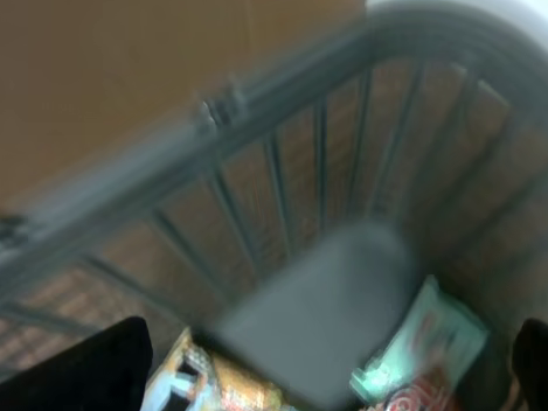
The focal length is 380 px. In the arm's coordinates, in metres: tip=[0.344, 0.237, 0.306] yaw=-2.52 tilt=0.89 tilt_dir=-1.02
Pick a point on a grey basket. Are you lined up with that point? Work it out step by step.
Grey basket: pixel (422, 126)
Spot straight below the gripper: (299, 367)
Gap right in the image ≈ 0.079 m
Gap up in the image ≈ 0.162 m
Image right, in the arm's axes = (cos(yaw), sin(yaw)) = (cos(-2.52), sin(-2.52)) = (-0.813, -0.582)
Image up, in the arm's axes = (-sin(yaw), cos(yaw)) = (0.582, -0.813)
Move = gap right · image right + gap up · image up = 0.079 · (-0.813, -0.582) + 0.162 · (0.582, -0.813) = (0.030, -0.178) m
New position = tip + move = (0.344, 0.237) + (0.030, -0.178) = (0.374, 0.059) m
Length of the move = √(0.030² + (-0.178)²) = 0.181 m
Lined up (within 0.02 m)? 0.181 ≥ 0.02, so no
